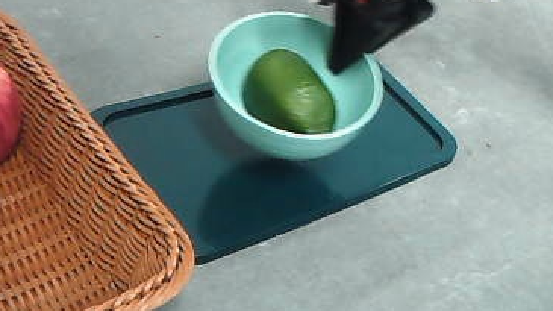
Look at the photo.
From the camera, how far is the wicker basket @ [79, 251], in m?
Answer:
0.434 m.
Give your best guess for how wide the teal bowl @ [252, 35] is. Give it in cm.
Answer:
12.3 cm.
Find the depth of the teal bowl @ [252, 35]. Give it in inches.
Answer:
20.3 in.
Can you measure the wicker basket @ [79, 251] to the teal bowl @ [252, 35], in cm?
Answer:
20.0 cm.
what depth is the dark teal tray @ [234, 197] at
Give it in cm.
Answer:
50.2 cm.
